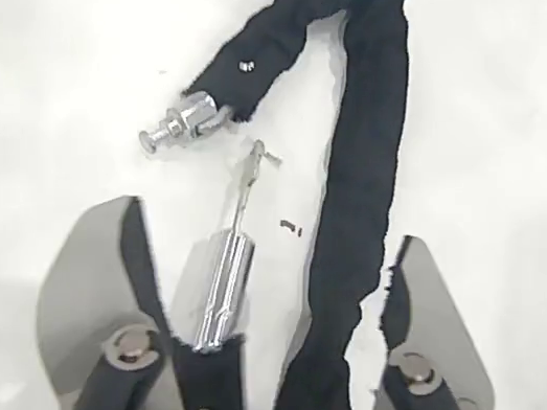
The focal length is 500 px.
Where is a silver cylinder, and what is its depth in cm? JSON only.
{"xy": [227, 282], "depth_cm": 20.9}
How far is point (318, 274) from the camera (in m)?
0.23
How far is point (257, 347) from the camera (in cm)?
21.8
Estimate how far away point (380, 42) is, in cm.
25.6
